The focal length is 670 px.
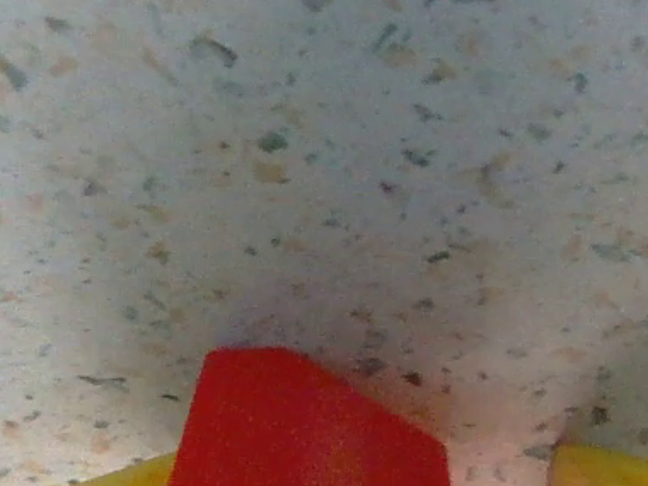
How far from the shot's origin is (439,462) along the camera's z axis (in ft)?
0.250

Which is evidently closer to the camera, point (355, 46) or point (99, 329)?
point (355, 46)

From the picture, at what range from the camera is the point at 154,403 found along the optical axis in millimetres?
95

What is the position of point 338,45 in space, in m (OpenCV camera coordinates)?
(0.001, -0.019, 0.062)

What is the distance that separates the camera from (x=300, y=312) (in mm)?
81

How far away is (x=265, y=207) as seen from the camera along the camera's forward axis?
0.074 metres

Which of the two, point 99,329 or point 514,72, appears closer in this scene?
point 514,72

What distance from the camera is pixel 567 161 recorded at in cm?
6.4

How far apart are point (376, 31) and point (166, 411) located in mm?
61

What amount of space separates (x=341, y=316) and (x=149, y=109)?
0.105ft

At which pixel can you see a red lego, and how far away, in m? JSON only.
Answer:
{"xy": [295, 480], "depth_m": 0.071}

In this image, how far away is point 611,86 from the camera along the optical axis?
0.060m

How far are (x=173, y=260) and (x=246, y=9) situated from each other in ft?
0.104

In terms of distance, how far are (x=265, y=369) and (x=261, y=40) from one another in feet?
0.131

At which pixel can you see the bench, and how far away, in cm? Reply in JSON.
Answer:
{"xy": [347, 70], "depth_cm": 6.4}

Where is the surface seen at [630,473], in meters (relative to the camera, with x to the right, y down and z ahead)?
(0.036, 0.027, 0.076)

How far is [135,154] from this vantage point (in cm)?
7.3

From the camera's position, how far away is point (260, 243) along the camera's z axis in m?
0.077

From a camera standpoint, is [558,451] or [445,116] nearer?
[445,116]
